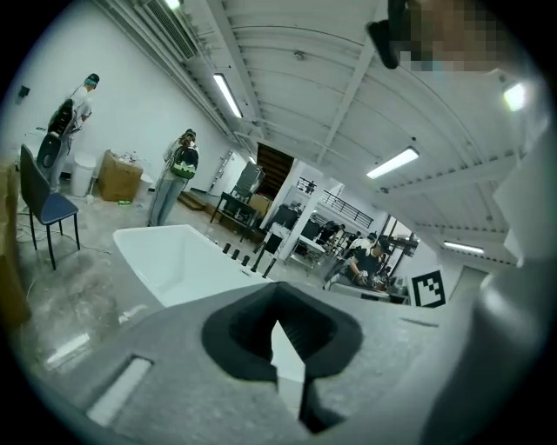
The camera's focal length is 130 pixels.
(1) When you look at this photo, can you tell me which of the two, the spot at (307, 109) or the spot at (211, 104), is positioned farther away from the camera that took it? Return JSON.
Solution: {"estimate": "spot at (211, 104)"}
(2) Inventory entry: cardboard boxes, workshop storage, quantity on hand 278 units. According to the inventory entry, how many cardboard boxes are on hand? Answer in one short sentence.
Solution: There are 278 units on hand.
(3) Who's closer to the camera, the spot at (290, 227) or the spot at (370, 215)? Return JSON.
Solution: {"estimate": "spot at (290, 227)"}
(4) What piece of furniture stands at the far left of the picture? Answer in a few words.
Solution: A dark blue chair
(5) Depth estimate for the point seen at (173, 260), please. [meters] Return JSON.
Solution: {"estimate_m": 0.95}
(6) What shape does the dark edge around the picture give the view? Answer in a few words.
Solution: Rounded, like a fisheye view
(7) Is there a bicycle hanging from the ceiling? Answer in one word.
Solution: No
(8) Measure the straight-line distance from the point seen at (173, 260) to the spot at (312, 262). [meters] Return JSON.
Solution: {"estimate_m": 3.48}
